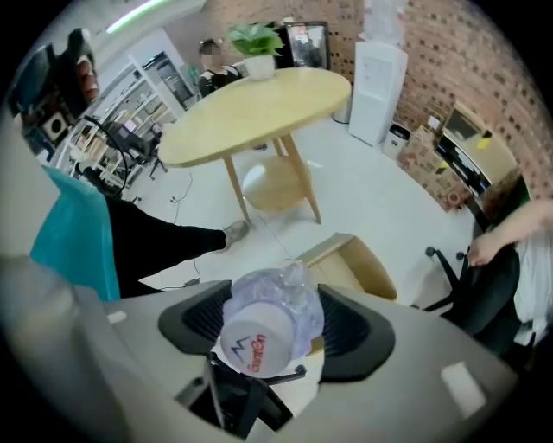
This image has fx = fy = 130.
**Question:** depth of the point at (204, 304)
[cm]
**Answer:** 5.4 centimeters

